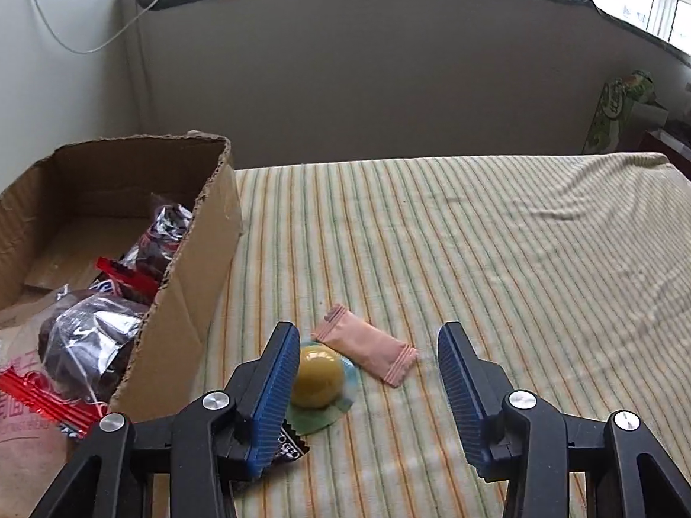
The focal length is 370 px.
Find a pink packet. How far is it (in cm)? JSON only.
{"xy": [374, 350], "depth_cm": 17.1}
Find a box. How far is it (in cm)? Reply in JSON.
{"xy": [78, 205], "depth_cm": 22.0}
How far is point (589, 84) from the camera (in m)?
0.761
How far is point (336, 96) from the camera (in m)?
0.672
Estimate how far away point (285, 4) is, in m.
0.537
